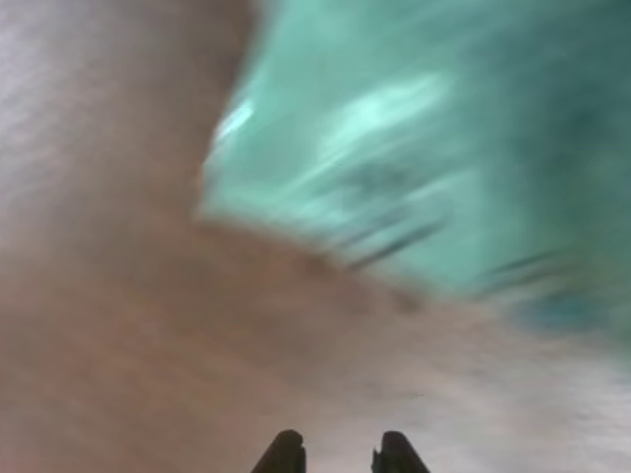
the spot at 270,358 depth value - 122 mm
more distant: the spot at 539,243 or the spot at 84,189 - the spot at 84,189
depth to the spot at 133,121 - 103 mm
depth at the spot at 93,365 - 140 mm
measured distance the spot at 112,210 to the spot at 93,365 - 47 mm
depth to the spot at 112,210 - 115 mm
